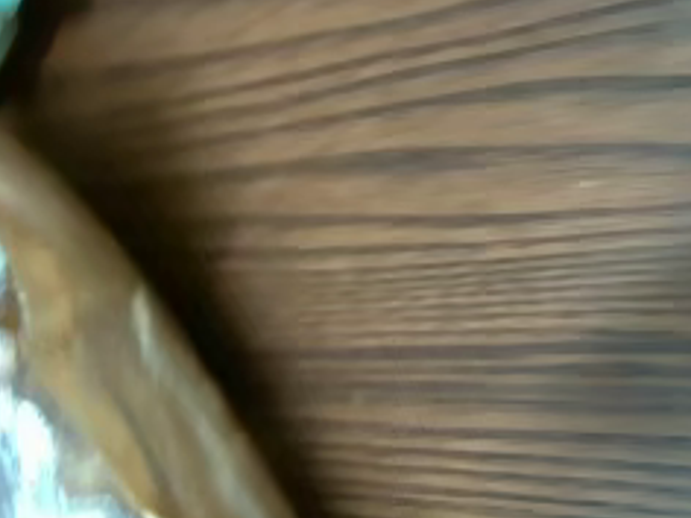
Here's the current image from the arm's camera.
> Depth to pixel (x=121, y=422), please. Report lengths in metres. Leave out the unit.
0.174
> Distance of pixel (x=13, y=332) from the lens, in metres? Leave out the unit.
0.180
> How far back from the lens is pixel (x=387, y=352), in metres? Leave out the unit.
0.172
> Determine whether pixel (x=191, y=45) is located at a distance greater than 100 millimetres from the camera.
Yes
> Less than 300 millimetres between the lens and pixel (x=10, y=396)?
Yes
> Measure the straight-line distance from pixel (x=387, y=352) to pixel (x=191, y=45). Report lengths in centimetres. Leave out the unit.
6.6
